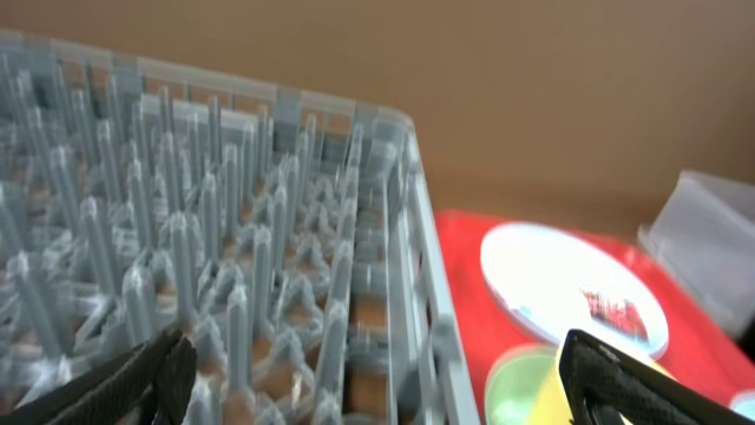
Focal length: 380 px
Question: Please say distance from gripper finger tip until the grey rack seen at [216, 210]. (in m) No need to be exact.
Answer: approximately 0.24 m

Question: Report the distance the green bowl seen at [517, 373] lies ahead of the fingertips along the gripper's heading. (in m) No need to be exact.
Answer: approximately 0.12 m

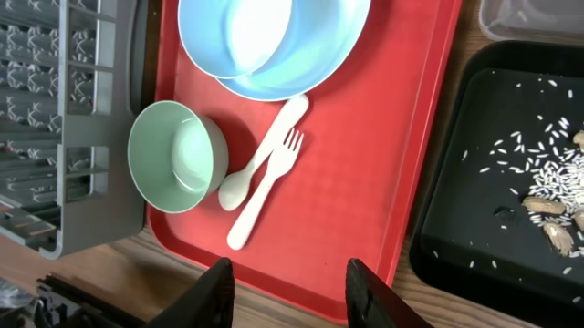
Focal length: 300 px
Question: Please say distance from gripper finger tip until the bowl seen at [177, 145]. (in m) No need to be exact.
Answer: approximately 0.30 m

Question: Report the distance the black tray seen at [526, 288] lies ahead of the fingertips along the gripper's heading. (in m) No need to be exact.
Answer: approximately 0.10 m

